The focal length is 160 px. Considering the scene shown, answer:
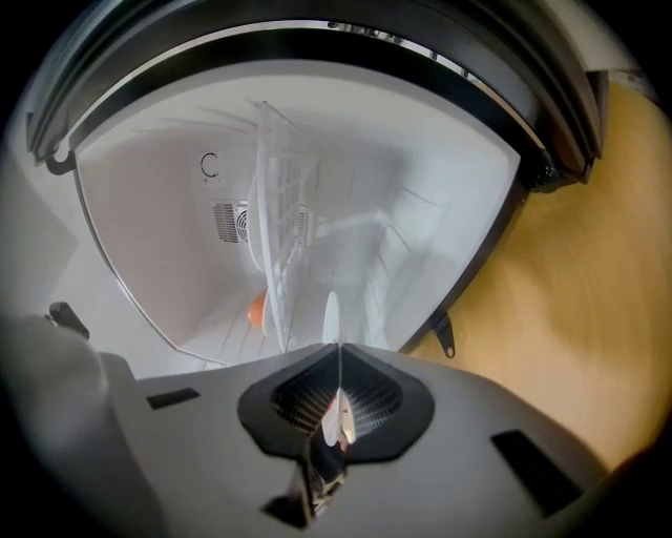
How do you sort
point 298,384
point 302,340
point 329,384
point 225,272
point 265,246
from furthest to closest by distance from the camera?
point 225,272 > point 302,340 > point 265,246 > point 329,384 > point 298,384

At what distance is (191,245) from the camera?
261 mm

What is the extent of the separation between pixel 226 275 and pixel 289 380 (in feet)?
1.402

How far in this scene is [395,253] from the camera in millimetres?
240

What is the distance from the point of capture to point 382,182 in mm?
251

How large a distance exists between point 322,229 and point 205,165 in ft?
0.871

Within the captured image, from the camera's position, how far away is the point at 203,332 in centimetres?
26.7

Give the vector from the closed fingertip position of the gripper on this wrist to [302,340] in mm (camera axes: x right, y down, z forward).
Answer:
(-70, 100, 200)

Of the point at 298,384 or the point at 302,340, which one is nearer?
the point at 298,384

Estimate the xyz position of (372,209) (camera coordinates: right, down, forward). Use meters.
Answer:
(0.059, -0.106, 0.284)

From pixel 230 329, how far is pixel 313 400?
1.031 feet

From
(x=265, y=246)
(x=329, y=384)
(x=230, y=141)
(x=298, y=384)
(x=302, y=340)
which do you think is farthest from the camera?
(x=302, y=340)

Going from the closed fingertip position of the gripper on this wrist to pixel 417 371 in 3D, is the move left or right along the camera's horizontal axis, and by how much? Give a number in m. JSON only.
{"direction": "right", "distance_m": 0.044}

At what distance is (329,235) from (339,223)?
0.034 metres

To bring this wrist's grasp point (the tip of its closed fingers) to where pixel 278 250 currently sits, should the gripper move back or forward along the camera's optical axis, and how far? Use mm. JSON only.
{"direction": "forward", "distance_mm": 70}

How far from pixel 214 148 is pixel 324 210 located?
23.8 centimetres

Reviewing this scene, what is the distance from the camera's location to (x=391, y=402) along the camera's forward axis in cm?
5.9

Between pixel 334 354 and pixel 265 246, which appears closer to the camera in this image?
pixel 334 354

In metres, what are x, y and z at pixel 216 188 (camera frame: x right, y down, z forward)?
(-0.241, -0.152, 0.247)

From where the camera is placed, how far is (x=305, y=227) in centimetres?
30.7

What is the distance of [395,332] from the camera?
0.210 meters

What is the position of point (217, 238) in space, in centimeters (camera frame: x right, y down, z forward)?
(-28.1, -6.6, 31.1)

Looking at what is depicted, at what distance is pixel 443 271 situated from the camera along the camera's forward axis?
0.443ft

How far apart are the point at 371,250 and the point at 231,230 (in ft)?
1.009

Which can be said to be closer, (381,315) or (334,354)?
(334,354)

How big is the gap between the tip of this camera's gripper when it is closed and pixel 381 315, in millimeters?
175

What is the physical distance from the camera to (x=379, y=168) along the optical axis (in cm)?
23.7
